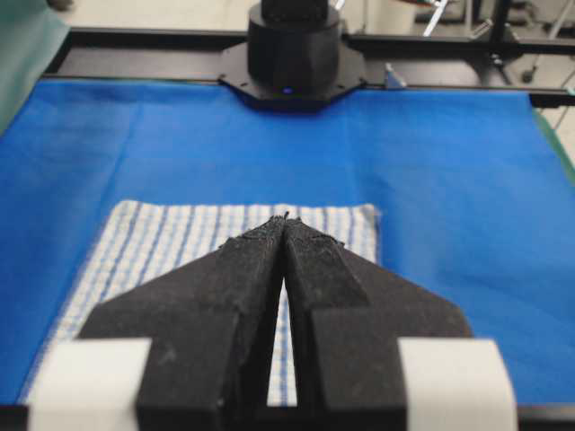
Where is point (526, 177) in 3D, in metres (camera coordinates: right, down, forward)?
(0.259, -0.035, 0.591)

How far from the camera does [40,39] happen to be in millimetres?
732

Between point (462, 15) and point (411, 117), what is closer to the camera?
point (411, 117)

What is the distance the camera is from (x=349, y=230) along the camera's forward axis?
0.524 m

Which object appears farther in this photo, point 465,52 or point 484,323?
point 465,52

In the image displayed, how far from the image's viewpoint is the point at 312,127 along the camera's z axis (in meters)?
0.657

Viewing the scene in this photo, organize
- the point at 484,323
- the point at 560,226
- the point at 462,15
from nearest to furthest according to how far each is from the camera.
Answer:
the point at 484,323 → the point at 560,226 → the point at 462,15

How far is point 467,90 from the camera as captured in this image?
71.8 cm

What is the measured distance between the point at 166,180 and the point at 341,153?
188 millimetres

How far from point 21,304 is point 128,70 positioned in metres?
0.699

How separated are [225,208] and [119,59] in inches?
13.75

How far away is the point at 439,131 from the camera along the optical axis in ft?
2.138

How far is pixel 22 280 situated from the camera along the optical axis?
10.9cm

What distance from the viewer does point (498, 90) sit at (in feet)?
2.357

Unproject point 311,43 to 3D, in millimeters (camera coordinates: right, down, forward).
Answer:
(39, -192, 653)

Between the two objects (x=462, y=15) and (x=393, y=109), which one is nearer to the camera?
(x=393, y=109)

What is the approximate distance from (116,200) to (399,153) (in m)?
0.300

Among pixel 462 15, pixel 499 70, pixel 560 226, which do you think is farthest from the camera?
pixel 462 15

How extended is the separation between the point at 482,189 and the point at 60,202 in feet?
1.367

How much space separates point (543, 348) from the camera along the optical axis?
0.088 m

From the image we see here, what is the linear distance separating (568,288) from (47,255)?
46.5 cm

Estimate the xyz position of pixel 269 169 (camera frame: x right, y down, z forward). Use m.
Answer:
(-0.007, -0.044, 0.595)

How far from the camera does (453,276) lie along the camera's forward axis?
121mm
